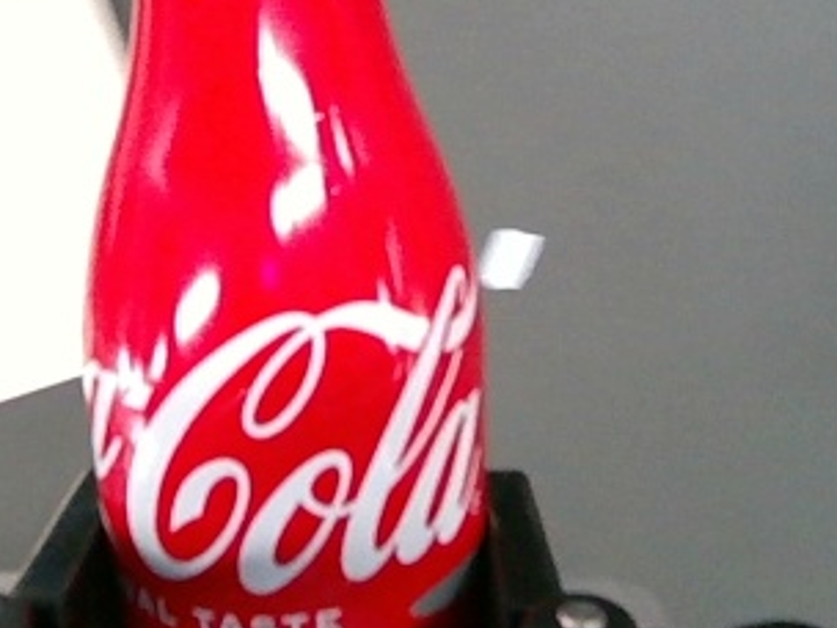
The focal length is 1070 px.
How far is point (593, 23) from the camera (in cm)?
50.6
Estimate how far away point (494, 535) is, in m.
0.128
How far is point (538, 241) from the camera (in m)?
0.516
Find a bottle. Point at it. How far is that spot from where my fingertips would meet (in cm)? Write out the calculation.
Where the fingertips would meet: pixel (292, 523), depth ≈ 15.5 cm
Bottle: pixel (282, 334), depth ≈ 10.6 cm
Ahead = object depth - fingertip depth = 10.6 - 15.5 = -4.9 cm
Right of the fingertips ≈ 0.2 cm
Down from the fingertips ≈ -3.6 cm
Straight-line distance = sqrt(ahead^2 + right^2 + down^2) = sqrt((-4.9)^2 + 0.2^2 + (-3.6)^2) = 6.1 cm
